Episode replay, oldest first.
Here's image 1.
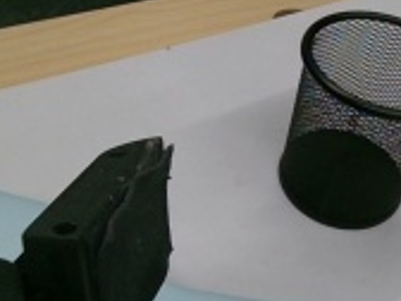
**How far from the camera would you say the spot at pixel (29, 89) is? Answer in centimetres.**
38.2

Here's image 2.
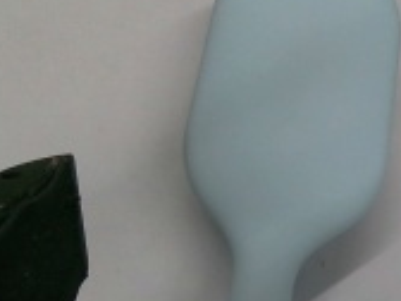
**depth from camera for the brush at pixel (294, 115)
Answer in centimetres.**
17.6

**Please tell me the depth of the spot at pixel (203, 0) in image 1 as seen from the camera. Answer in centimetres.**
51.4

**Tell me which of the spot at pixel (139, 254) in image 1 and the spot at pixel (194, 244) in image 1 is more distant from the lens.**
spot at pixel (194, 244) in image 1

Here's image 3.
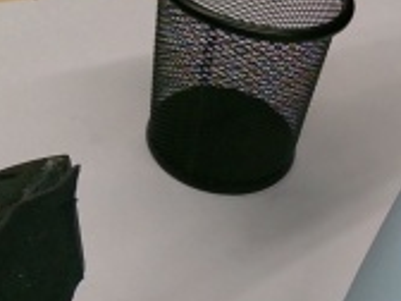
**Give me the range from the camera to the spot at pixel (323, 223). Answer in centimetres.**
26.4

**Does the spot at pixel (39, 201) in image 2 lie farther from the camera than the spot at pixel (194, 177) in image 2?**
No.

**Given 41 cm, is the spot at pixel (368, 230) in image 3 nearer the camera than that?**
Yes.

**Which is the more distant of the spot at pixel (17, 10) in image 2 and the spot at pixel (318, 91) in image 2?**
spot at pixel (17, 10) in image 2

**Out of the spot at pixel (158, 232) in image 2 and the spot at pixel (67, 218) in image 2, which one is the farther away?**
spot at pixel (158, 232) in image 2

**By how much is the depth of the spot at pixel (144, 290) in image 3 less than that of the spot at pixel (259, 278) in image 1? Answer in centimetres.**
5.6

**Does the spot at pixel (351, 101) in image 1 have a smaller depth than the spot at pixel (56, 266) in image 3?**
No.

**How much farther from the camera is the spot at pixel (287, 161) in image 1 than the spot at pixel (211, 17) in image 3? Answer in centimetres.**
10.7

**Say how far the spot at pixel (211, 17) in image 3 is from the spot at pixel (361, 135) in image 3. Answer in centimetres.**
15.6

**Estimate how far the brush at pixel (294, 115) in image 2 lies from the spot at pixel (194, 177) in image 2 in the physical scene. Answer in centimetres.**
4.0

